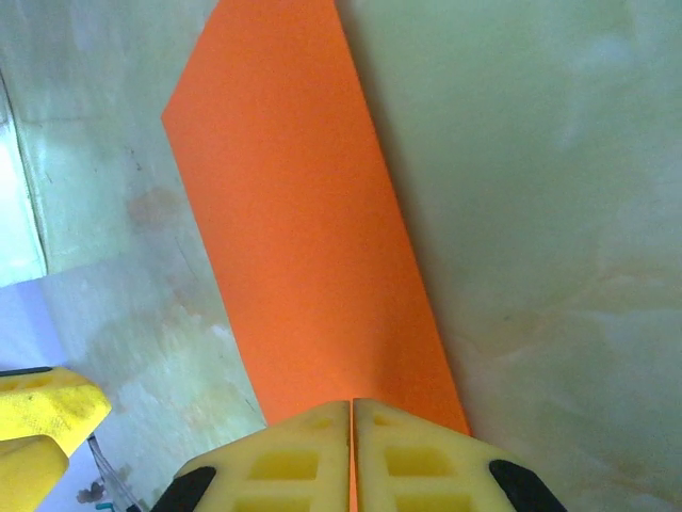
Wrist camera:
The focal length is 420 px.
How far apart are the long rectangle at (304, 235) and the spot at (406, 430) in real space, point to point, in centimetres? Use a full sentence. The long rectangle at (304, 235) and the spot at (406, 430) are 5.7 centimetres apart.
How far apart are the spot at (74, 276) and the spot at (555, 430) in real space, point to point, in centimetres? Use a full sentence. The spot at (74, 276) and the spot at (555, 430) are 39.3 centimetres apart.
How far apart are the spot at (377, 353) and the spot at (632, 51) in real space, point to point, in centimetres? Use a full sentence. The spot at (377, 353) and the spot at (632, 51) are 7.8 centimetres apart.
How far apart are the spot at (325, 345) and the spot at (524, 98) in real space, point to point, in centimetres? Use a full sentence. The spot at (325, 345) and the spot at (524, 98) are 8.2 centimetres apart.
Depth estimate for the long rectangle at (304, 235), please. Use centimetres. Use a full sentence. The range from the camera to the long rectangle at (304, 235) is 11.2 centimetres.
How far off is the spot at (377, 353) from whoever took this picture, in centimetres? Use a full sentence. In this image, the depth of the spot at (377, 353) is roughly 10.4 centimetres.
